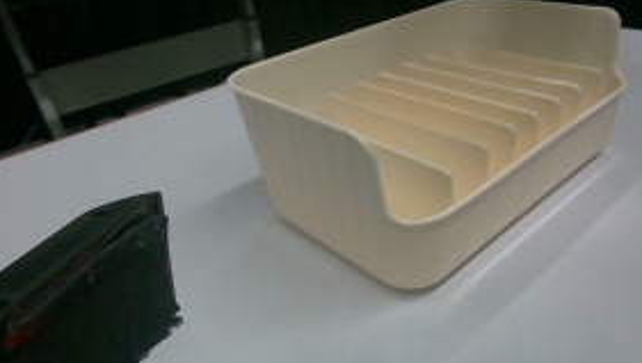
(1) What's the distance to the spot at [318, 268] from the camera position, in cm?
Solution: Estimated at 27.7 centimetres.
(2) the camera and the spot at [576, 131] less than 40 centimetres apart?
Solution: yep
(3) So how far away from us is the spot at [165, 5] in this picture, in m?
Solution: Somewhere near 1.744 metres.
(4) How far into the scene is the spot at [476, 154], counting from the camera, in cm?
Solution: It's about 24.2 centimetres away.
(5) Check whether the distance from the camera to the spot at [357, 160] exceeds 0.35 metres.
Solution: nope
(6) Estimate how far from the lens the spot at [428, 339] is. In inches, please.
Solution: 8.8 inches from the camera.
